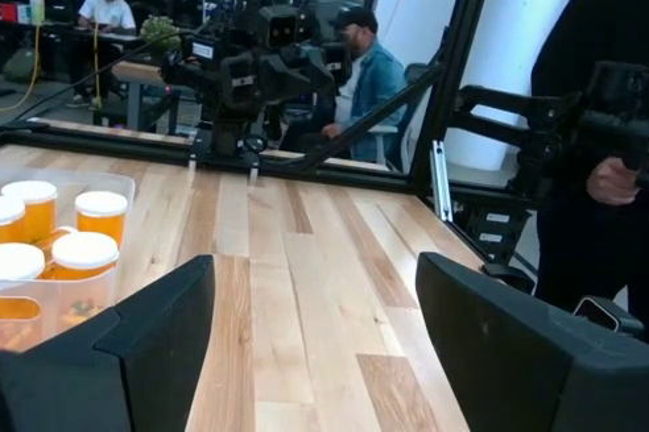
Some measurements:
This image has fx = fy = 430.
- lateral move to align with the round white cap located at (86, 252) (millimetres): left 146
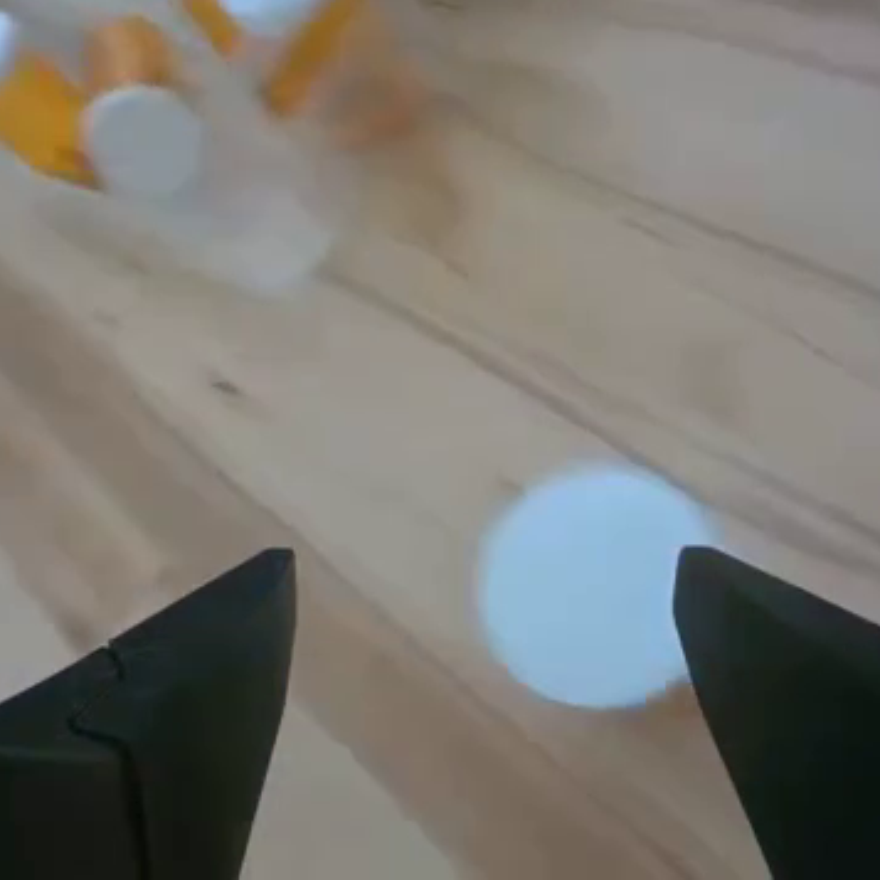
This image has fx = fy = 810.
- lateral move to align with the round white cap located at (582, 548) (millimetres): right 21
